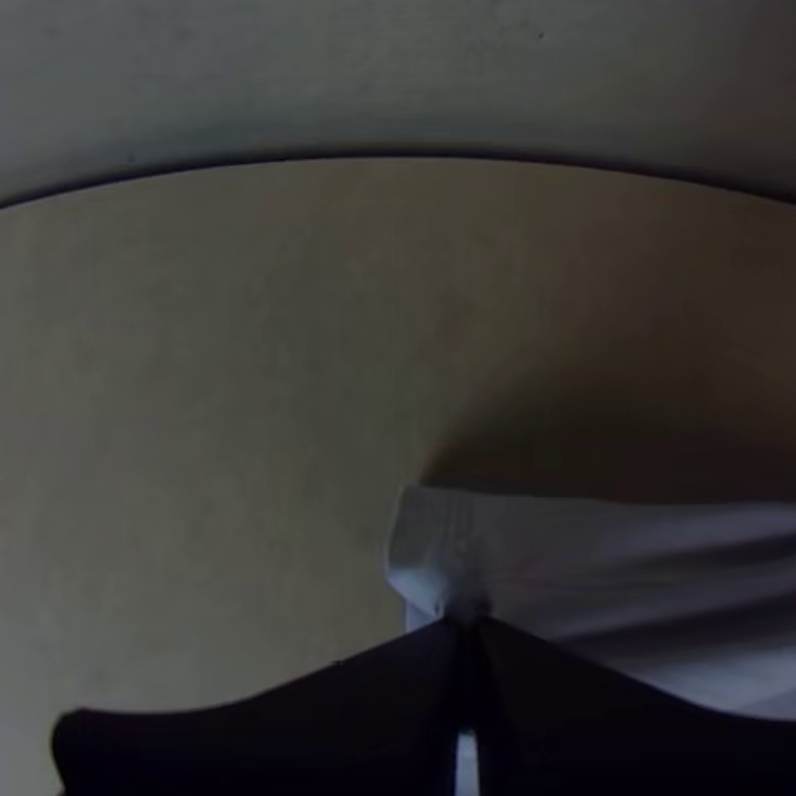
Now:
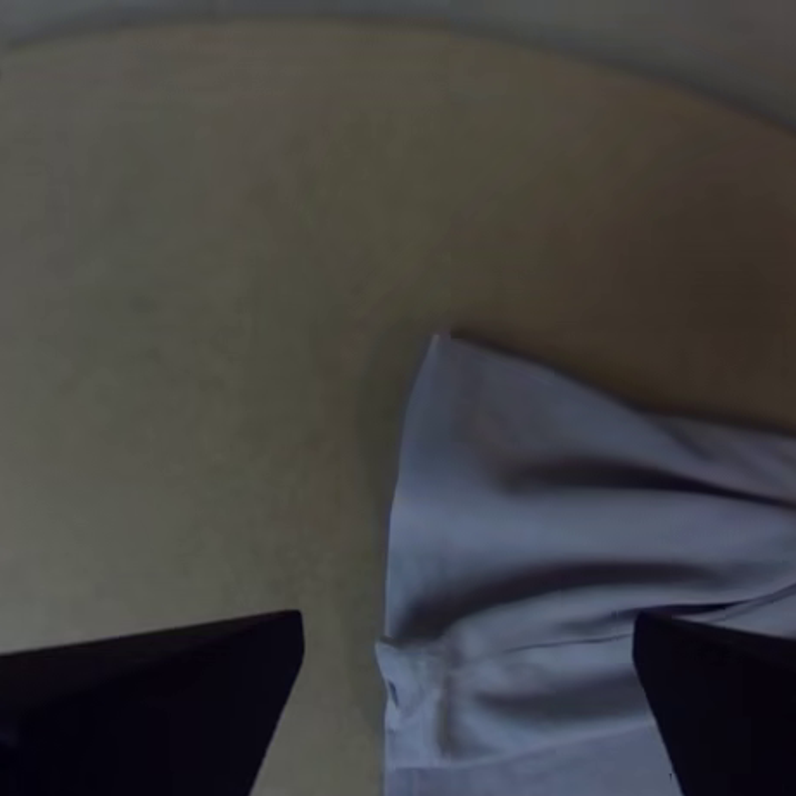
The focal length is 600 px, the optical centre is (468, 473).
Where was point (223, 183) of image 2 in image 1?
[157, 495]
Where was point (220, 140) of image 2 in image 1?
[144, 416]
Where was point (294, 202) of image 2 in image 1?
[245, 528]
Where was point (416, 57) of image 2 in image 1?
[400, 216]
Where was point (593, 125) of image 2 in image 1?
[663, 304]
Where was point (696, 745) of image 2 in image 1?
on the gripper
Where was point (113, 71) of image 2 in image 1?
[18, 281]
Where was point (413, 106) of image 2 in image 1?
[396, 322]
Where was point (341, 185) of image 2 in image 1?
[302, 494]
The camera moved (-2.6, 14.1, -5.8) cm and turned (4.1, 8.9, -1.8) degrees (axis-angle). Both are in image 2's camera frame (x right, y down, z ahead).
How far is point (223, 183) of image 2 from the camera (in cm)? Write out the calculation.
Match in image 1: (157, 495)
Lens distortion: too large to triangulate
Depth by eye: about 22.0 cm
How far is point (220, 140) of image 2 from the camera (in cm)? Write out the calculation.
Match in image 1: (144, 416)
Lens distortion: too large to triangulate
Depth by eye: about 22.5 cm
